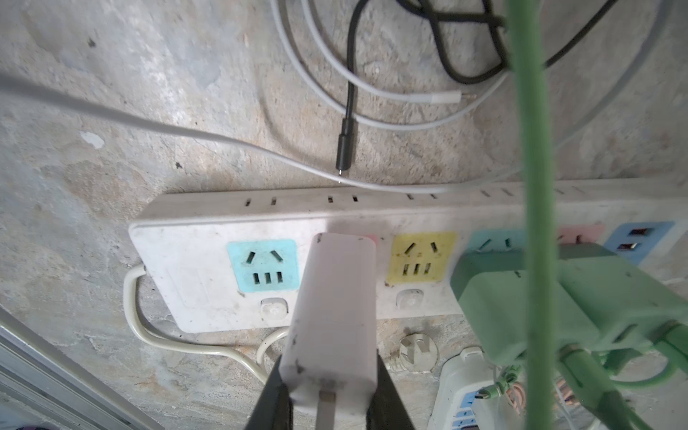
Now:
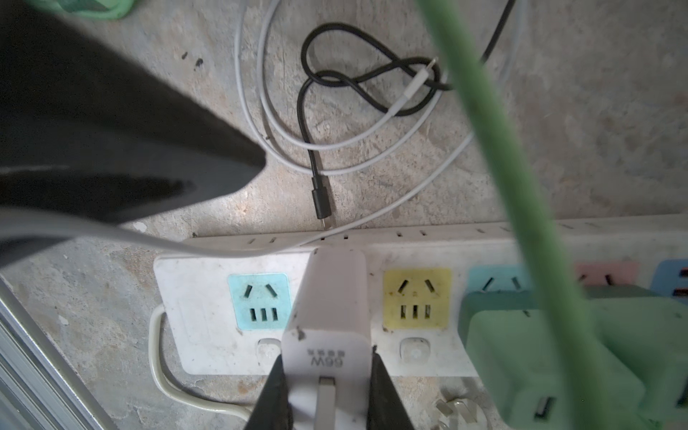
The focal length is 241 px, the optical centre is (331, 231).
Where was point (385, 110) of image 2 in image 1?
[447, 68]
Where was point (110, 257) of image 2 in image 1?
[42, 172]
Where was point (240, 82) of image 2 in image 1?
out of view
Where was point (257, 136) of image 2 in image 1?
[287, 58]
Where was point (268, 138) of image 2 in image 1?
[300, 63]
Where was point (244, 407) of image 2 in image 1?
[219, 337]
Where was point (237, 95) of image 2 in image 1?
out of view
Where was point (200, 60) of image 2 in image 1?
out of view
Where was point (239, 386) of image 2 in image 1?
hidden
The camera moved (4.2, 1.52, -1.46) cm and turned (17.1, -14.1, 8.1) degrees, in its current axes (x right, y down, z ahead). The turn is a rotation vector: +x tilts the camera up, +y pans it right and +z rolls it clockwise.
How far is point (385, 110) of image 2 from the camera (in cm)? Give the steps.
Match in image 1: (447, 68)
Lens distortion: small, but non-square pixels can throw off triangulation
Estimated depth ≈ 12.2 cm
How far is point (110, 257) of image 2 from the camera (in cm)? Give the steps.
Match in image 1: (42, 172)
Lens distortion: small
Without the rotation = (42, 172) rotated by (-17.1, 14.1, -8.1) degrees = (156, 279)
Disparity in x = 156 - 110 = 46 px
Pixels from centre = 156 - 331 = -175 px
Depth = (focal length × move right - pixels from centre × move ahead) / disparity = (241 × 4.2 - (-175) × (-1.46)) / 46 = (1012.2 - 255.5) / 46 = 756.7 / 46 = 16.4 cm
